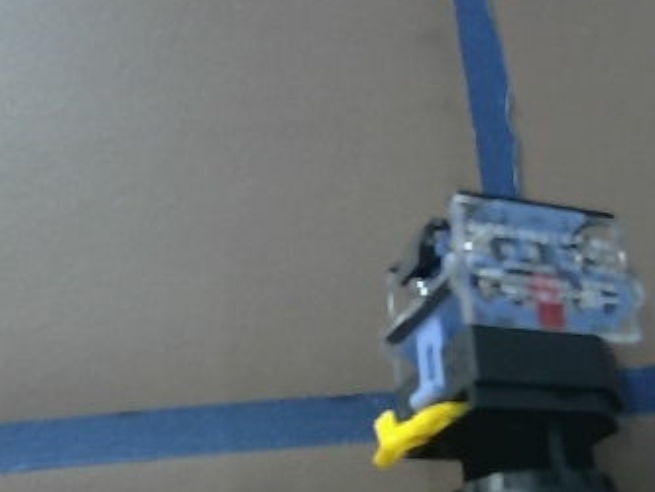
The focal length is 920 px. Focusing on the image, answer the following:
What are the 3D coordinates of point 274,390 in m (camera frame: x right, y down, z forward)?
(-0.010, 0.028, 0.174)

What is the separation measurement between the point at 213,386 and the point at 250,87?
7.2 cm

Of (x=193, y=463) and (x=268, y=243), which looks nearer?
(x=193, y=463)

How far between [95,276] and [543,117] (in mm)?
102

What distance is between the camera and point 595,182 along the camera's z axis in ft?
0.640

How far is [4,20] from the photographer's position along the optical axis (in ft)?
0.738

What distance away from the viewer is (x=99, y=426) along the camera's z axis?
17.3cm

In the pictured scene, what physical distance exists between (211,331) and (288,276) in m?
0.019

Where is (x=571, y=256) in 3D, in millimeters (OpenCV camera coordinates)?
(42, 2, 155)

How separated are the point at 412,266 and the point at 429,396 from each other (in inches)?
1.08

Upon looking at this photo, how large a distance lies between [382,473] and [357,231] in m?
0.052

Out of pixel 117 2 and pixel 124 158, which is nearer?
pixel 124 158

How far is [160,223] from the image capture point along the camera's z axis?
195 millimetres

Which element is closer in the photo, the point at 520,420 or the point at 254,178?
the point at 520,420

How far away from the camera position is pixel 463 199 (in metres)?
0.156

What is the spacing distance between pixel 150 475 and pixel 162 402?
0.014m

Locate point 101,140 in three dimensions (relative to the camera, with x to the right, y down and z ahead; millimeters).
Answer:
(-49, -23, 206)

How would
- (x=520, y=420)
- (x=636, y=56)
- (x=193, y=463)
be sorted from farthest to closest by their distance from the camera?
(x=636, y=56)
(x=193, y=463)
(x=520, y=420)

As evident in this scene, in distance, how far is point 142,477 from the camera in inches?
6.57

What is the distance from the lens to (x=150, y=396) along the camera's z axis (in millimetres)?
175

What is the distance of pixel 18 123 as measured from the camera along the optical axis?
21.0 centimetres

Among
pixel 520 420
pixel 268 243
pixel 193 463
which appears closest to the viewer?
pixel 520 420

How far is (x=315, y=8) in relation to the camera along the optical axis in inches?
8.79
